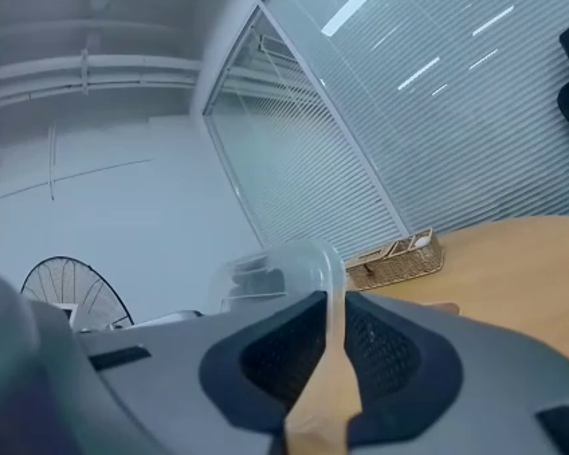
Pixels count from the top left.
Depth reading at the point at (460, 36)? About 32.5 cm.
The point at (432, 140) is how far from the point at (307, 145)? About 62.6 cm.
Let me check the distance from the point at (266, 224) to the point at (438, 179). About 120.0 cm.
Give me the depth of the point at (266, 224). About 156.2 cm.
